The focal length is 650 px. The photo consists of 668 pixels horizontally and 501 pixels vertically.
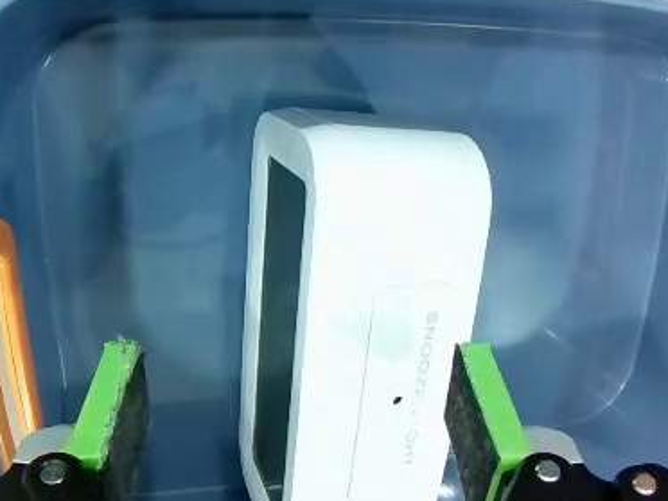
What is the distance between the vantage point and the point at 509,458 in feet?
0.35

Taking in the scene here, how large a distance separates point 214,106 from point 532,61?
109 mm

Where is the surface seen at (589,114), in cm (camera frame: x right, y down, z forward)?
(9.5, -4.8, 22.5)

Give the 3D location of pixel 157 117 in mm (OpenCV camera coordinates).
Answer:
(-52, -39, 187)

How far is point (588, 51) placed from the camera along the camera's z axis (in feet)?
0.71

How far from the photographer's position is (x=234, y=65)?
0.617 ft

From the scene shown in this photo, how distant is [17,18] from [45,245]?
0.09 meters

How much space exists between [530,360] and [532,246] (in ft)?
0.15

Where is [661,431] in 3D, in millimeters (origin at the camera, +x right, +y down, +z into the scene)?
(137, 75, 243)

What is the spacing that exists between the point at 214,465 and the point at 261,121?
126 millimetres

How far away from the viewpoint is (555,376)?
0.835ft

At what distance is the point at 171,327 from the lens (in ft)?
0.68

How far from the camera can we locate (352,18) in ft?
0.61

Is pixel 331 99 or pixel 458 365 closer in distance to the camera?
pixel 458 365

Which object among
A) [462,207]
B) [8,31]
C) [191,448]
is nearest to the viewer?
[8,31]

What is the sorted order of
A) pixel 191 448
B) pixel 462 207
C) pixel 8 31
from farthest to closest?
pixel 191 448, pixel 462 207, pixel 8 31

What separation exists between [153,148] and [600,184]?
0.16 m

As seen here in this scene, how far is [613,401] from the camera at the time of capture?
26.4cm

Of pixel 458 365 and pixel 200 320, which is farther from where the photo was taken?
pixel 200 320

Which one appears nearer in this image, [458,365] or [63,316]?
[458,365]

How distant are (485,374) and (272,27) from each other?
11.7 cm

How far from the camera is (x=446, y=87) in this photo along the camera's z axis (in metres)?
0.21

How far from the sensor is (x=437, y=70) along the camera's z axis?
20.5 cm
